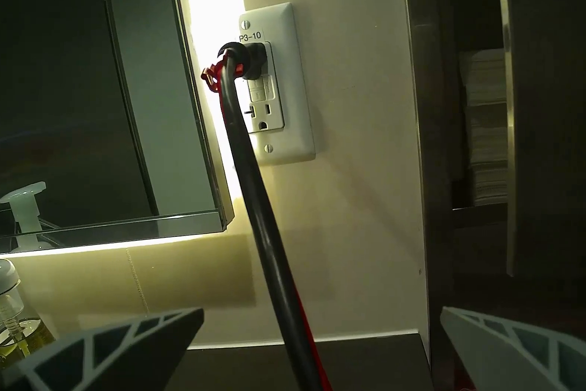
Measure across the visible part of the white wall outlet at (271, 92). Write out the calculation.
Real size ≈ 12.1 cm
Endpoints: (258, 9), (283, 163)
Size in the image = √((283 - 258)² + (163 - 9)²) = 156 px
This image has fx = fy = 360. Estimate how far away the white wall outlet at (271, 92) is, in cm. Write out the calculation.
Distance = focal length × real size / size in the image = 360 × 12.1 / 156 = 27.9 cm
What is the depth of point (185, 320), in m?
0.10
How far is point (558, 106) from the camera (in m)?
0.27
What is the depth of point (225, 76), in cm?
20.0
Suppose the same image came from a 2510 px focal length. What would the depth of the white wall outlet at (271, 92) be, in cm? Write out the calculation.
Distance = focal length × real size / size in the image = 2510 × 12.1 / 156 = 194.7 cm
